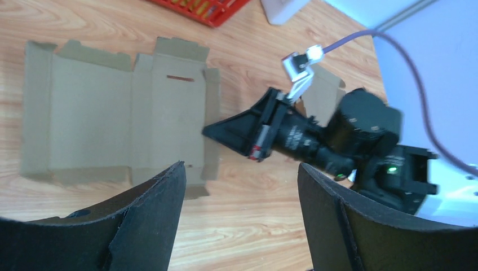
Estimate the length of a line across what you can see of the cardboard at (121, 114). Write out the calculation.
Real size ~ 17.9 cm
Edge pixels: (118, 181), (124, 53)
Size in the image = sqrt((124 - 118)**2 + (181 - 53)**2) = 128 px
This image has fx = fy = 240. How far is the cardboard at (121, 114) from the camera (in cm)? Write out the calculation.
Distance from the camera = focal length * real size / size in the image = 240 * 17.9 / 128 = 33.6 cm
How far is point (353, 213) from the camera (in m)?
0.076
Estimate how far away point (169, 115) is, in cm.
36.3
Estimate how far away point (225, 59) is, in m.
0.452
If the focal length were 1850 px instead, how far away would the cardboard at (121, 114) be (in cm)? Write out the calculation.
Distance from the camera = focal length * real size / size in the image = 1850 * 17.9 / 128 = 258.7 cm
